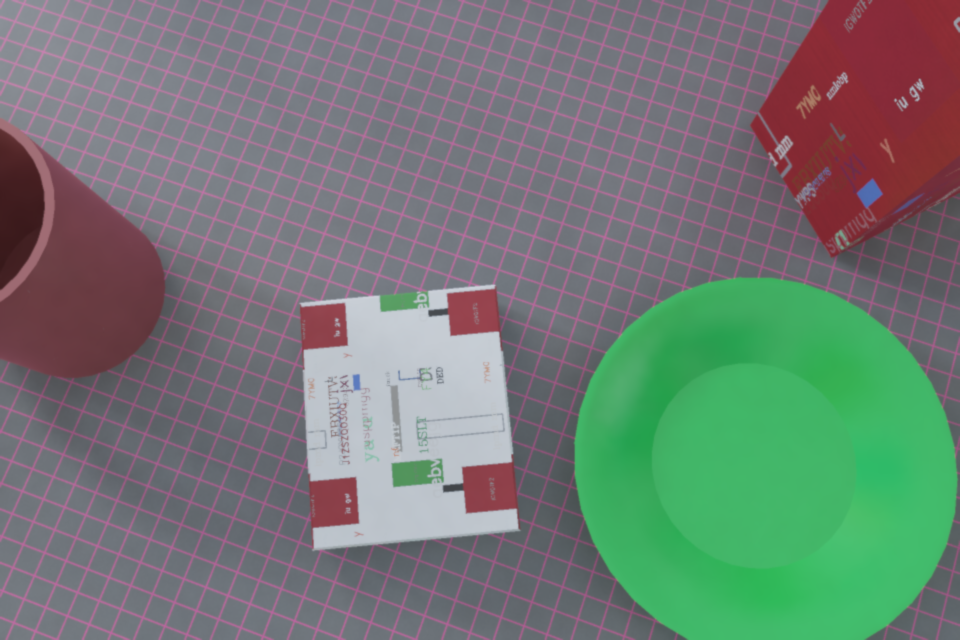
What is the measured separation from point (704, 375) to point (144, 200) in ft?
0.803

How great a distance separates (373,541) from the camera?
337 millimetres

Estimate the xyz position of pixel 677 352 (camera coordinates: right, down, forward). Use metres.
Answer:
(0.078, 0.013, 0.369)

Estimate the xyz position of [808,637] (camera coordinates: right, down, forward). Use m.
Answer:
(0.119, 0.115, 0.339)

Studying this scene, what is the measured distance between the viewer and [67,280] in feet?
1.011

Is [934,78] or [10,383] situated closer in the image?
[934,78]

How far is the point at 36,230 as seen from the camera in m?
0.391

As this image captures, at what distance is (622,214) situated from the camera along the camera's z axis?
0.393m

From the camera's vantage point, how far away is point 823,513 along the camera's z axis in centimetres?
36.1

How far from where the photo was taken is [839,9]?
11.87 inches

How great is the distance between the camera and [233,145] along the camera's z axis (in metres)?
0.402

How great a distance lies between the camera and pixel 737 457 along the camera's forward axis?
0.366m

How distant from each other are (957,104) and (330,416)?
0.755 ft

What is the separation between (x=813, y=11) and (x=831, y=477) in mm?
203

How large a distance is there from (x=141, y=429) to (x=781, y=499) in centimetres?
25.5

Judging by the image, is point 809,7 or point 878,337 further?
point 809,7

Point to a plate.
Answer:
(765,465)

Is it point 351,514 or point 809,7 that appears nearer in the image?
point 351,514
